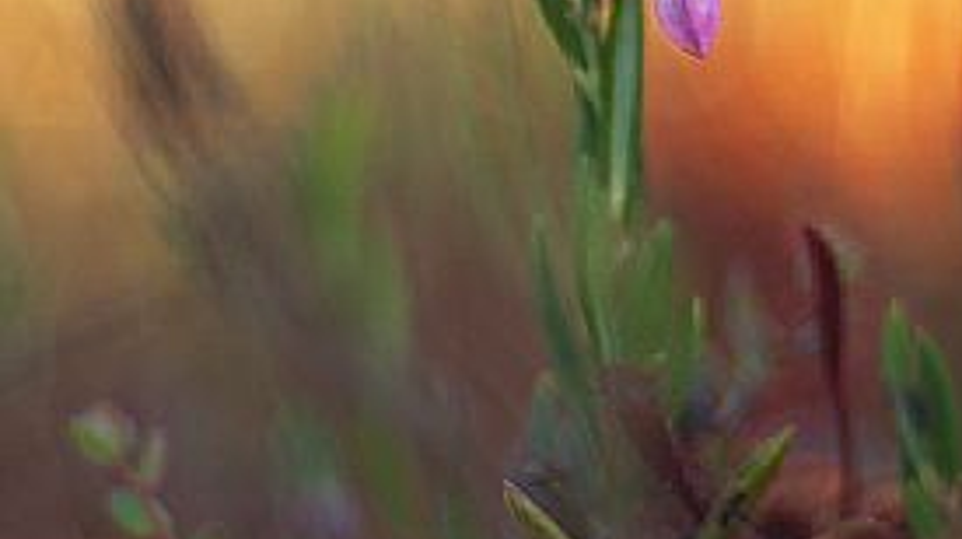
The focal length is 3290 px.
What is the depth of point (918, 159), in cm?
32.2
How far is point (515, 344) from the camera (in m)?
0.326
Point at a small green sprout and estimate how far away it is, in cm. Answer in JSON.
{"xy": [617, 288], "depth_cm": 26.6}
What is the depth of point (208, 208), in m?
0.295
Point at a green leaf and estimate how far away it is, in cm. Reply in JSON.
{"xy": [624, 85], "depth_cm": 26.7}
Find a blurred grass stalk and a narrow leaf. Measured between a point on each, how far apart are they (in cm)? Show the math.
Blurred grass stalk: at (176, 64), depth ≈ 29.4 cm
Narrow leaf: at (834, 355), depth ≈ 27.2 cm
Difference in the image plane ≈ 6.1 cm
Depth difference = 29.4 - 27.2 = 2.2 cm
Distance = √(difference in the image plane² + depth difference²) = √(6.1² + 2.2²) = 6.5 cm
